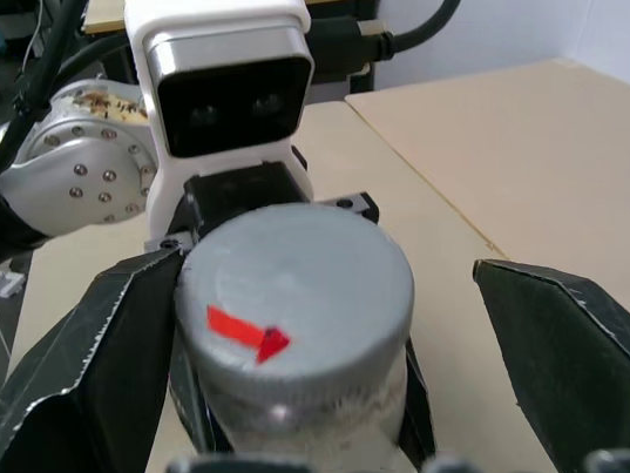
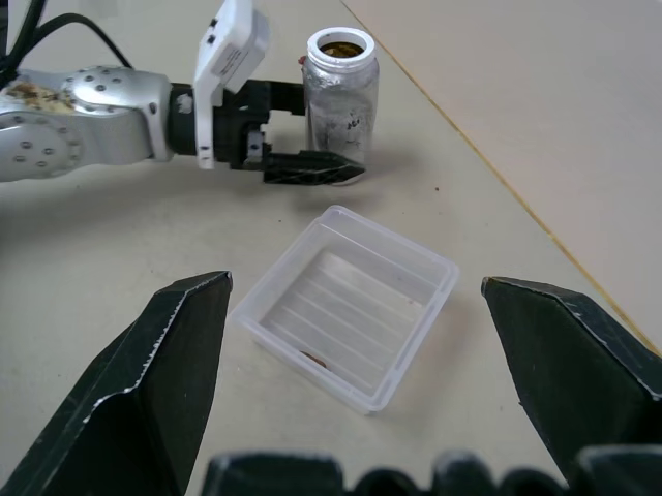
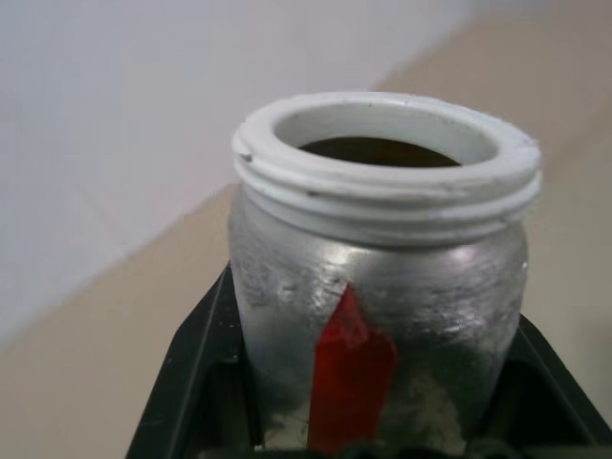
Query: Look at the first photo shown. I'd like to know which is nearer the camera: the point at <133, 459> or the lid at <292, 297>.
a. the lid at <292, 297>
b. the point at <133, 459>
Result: b.
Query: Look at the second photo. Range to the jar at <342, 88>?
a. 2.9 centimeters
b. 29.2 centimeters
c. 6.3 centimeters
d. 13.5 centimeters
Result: b.
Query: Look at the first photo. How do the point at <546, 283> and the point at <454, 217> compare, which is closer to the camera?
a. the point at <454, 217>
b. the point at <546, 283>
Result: b.
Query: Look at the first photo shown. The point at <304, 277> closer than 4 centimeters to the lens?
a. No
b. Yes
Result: a.
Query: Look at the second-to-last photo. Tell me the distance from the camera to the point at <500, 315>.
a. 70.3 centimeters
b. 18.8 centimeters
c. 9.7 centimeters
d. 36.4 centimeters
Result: c.
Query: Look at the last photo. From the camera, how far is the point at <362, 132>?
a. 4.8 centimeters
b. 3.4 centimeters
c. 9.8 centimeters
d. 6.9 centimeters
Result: d.
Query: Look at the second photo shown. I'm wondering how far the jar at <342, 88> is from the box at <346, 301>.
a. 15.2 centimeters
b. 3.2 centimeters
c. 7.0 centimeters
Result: a.
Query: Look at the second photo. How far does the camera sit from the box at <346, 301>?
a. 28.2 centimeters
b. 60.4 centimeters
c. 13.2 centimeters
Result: a.
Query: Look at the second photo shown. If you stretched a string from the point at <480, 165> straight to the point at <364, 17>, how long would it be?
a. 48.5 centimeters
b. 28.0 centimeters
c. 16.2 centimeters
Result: b.
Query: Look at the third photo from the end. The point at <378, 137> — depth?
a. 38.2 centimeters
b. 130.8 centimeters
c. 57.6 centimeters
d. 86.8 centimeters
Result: c.
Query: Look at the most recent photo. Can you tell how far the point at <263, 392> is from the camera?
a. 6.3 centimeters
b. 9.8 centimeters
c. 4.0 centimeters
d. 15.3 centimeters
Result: a.
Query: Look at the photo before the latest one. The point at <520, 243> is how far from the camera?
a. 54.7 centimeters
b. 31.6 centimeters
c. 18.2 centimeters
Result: b.
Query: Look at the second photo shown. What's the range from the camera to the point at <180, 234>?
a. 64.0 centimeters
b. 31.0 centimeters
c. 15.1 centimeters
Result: b.
